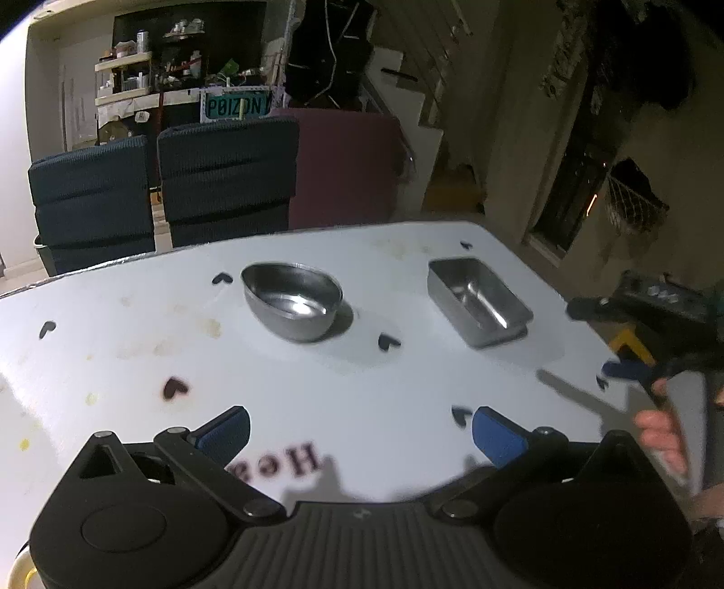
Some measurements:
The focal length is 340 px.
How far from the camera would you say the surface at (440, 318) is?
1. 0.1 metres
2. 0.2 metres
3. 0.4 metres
3
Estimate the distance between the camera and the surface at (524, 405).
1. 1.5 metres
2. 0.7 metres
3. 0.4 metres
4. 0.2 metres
3
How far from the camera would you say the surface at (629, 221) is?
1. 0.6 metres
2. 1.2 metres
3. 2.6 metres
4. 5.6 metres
2
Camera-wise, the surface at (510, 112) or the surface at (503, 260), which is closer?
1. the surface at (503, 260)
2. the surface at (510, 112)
1
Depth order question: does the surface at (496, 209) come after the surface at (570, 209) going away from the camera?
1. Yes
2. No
1
